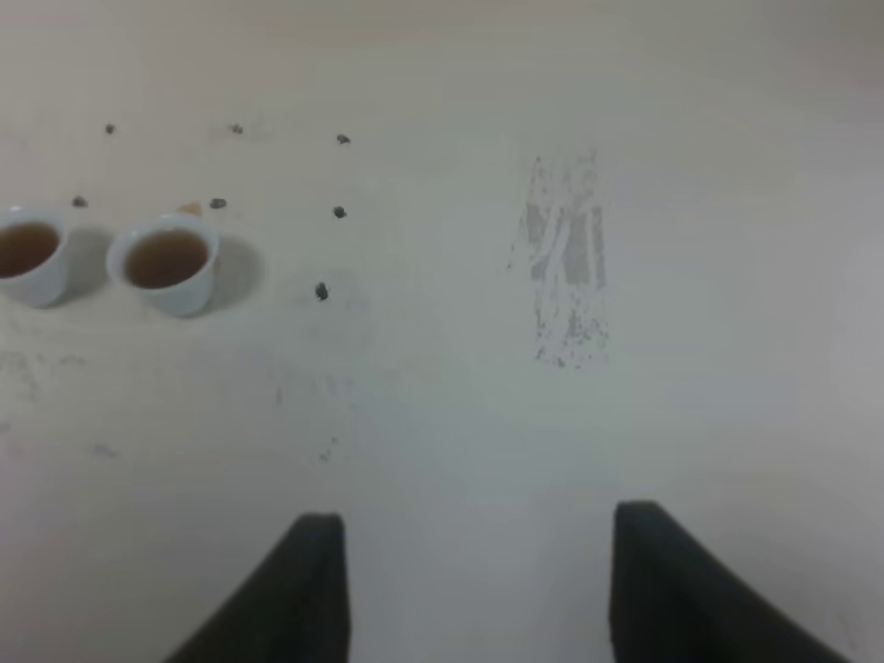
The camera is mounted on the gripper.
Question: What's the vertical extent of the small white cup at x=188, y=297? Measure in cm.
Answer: 4.3

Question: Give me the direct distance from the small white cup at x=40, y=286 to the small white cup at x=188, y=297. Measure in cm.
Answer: 8.4

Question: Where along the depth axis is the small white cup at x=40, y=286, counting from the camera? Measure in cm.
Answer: 46.0

